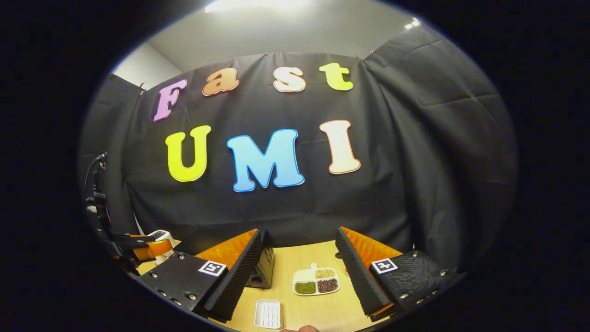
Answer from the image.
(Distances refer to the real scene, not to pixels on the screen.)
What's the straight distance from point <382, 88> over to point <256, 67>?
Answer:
Roughly 0.840 meters.
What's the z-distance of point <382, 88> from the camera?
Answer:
Roughly 0.739 meters.
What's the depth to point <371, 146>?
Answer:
Roughly 0.735 meters.
